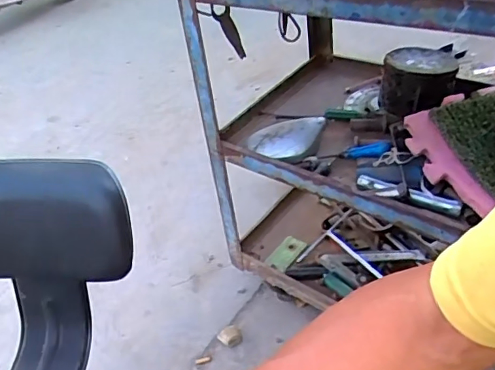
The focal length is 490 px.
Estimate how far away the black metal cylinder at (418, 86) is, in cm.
92.3
